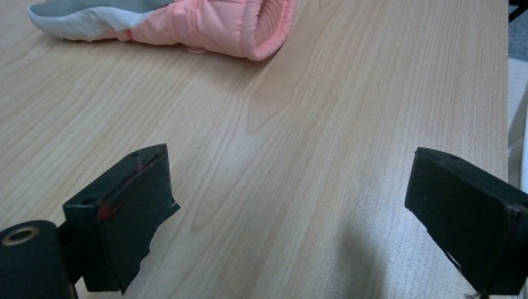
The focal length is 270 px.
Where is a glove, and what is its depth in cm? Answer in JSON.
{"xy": [239, 28], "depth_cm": 15.4}
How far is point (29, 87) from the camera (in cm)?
18.5
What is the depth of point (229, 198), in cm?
13.1
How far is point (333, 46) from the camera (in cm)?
18.6
